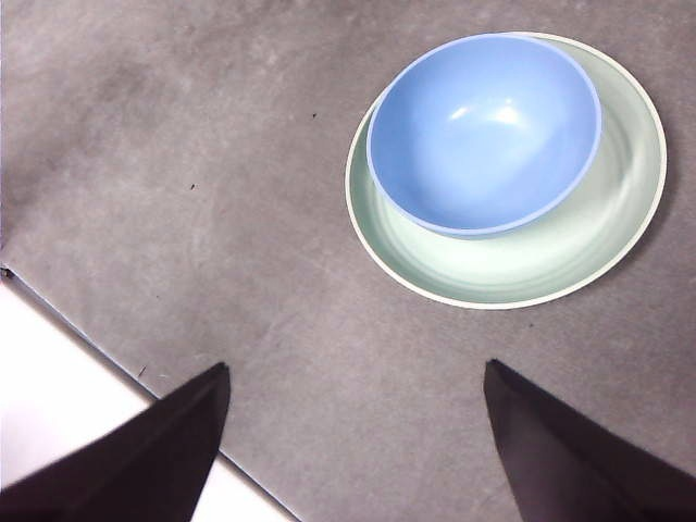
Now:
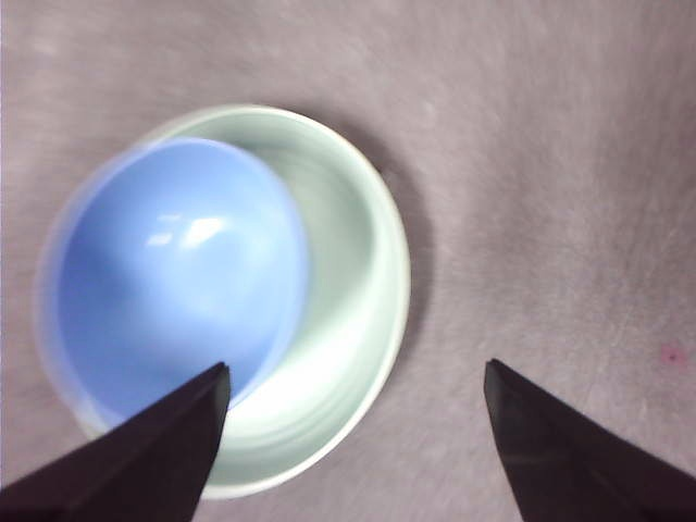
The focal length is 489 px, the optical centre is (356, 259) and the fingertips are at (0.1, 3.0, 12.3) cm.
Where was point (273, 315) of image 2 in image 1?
[528, 199]
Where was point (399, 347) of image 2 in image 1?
[623, 257]
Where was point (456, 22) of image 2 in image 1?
out of view
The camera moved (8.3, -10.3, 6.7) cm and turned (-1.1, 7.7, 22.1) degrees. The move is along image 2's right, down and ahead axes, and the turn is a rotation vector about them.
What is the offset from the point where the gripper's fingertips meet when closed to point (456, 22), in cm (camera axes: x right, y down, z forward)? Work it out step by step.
Match in image 1: out of view, so can't triangulate
Estimated depth ≈ 27.4 cm
Right of the camera = (x − centre x) × depth / focal length = (456 − 356) × 27.4 / 489 = 5.6 cm
Down from the camera = (y − centre y) × depth / focal length = (22 − 259) × 27.4 / 489 = -13.3 cm
Offset = (right, down, depth) − fingertips = (5.6, -13.3, 27.4) − (0.1, 3.0, 12.3) = (5.5, -16.3, 15.1) cm
Is that point where the fingertips would close? no
